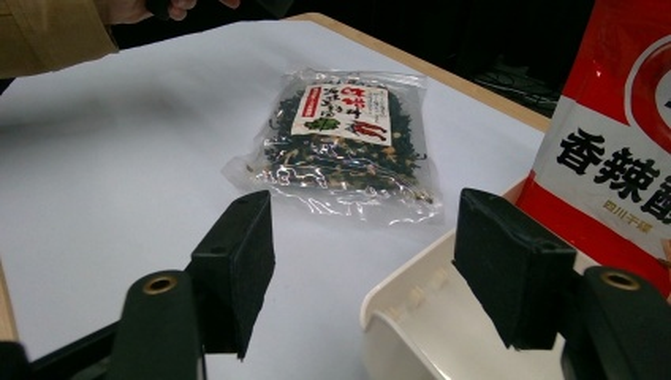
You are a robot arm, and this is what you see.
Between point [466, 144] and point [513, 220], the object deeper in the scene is point [466, 144].
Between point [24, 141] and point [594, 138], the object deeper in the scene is point [24, 141].
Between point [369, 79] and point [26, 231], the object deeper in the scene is point [369, 79].
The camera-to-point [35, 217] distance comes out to 29 cm.
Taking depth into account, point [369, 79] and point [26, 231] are 39 cm apart.
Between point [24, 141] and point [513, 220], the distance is 46 cm.
